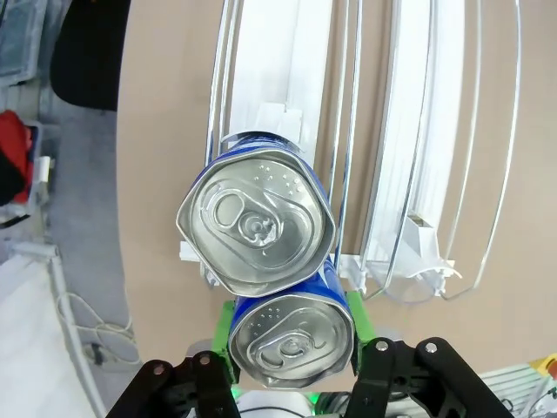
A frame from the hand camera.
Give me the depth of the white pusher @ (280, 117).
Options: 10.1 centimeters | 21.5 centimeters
21.5 centimeters
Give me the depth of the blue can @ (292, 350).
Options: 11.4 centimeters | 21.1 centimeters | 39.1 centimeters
11.4 centimeters
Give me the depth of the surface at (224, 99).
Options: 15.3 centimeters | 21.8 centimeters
21.8 centimeters
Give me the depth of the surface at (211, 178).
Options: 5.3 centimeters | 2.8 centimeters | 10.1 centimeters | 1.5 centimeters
10.1 centimeters
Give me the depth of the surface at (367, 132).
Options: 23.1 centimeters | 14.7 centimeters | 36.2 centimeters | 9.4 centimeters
23.1 centimeters
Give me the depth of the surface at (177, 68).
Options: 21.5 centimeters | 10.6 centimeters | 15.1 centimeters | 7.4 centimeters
21.5 centimeters
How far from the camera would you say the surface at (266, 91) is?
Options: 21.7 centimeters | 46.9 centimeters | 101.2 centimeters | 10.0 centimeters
21.7 centimeters
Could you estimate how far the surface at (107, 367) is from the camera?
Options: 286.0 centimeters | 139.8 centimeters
139.8 centimeters
